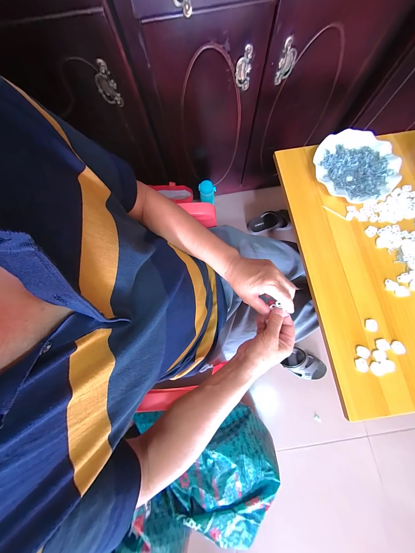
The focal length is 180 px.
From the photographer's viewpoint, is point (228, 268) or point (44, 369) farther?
point (228, 268)

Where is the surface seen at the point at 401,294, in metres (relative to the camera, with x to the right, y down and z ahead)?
(0.397, 0.038, 0.378)

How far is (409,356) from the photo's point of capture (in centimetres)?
35.3

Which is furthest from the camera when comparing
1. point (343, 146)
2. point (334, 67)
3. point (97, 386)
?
point (334, 67)

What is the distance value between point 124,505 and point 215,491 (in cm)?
42.3

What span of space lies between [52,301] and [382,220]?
0.595m

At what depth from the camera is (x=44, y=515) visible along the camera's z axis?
0.149 metres

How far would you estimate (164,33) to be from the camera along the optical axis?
15.47 inches

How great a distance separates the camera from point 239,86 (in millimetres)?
512

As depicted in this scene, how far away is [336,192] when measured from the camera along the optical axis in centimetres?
42.0

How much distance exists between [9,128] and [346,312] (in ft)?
1.778

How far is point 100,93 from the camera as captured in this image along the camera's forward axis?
438 millimetres

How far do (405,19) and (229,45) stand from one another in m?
0.427

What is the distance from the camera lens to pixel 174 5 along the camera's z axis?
355 mm

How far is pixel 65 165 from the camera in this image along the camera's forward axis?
175 millimetres

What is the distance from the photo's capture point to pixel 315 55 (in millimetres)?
479

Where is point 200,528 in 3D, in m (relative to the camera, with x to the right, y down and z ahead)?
(-0.019, 0.667, 0.488)

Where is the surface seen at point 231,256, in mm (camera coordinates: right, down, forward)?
(46, -38, 352)

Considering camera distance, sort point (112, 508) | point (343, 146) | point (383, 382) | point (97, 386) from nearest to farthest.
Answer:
point (97, 386), point (112, 508), point (383, 382), point (343, 146)

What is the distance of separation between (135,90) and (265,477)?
1.092 metres

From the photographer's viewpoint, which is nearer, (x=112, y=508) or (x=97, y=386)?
(x=97, y=386)

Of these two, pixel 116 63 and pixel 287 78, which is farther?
pixel 287 78

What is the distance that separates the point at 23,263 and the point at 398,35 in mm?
912
